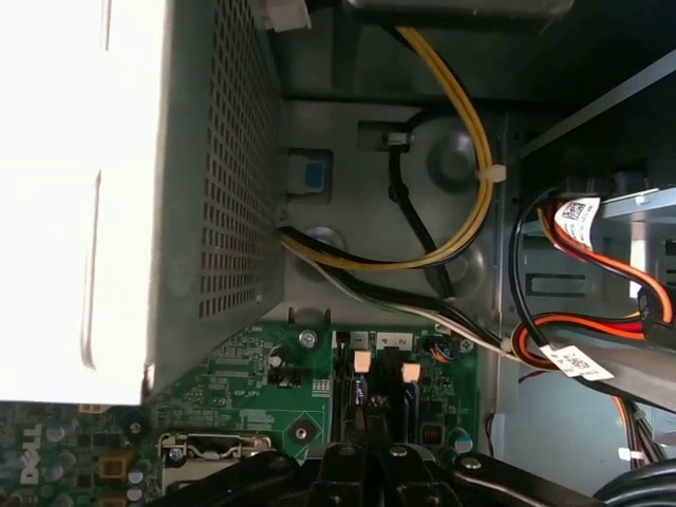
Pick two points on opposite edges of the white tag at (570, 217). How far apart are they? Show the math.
Actual span ≈ 1.2 cm
Endpoints: (555, 215), (591, 222)
Span in the image = √((591 − 555)² + (222 − 215)²) = 37 px
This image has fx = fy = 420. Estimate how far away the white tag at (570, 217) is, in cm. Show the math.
Distance from the camera = focal length × actual span ÷ span in the image = 420 × 1.2 ÷ 37 = 13.6 cm
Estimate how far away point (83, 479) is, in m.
0.188
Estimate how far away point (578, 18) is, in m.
0.126
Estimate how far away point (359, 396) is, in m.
0.183
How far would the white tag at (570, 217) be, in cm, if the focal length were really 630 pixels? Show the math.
Distance from the camera = focal length × actual span ÷ span in the image = 630 × 1.2 ÷ 37 = 20.4 cm
